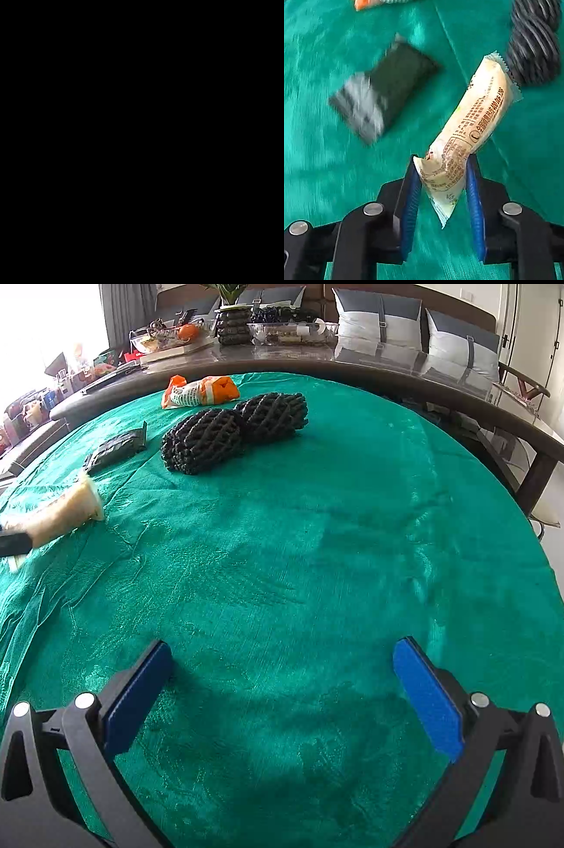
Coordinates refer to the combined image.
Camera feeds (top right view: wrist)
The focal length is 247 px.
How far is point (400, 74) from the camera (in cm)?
17.9
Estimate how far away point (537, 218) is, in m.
0.07
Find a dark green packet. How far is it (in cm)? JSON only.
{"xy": [384, 85], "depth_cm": 17.3}
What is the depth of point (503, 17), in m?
0.25
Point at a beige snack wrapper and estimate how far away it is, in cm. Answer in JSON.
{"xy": [477, 113], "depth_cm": 12.5}
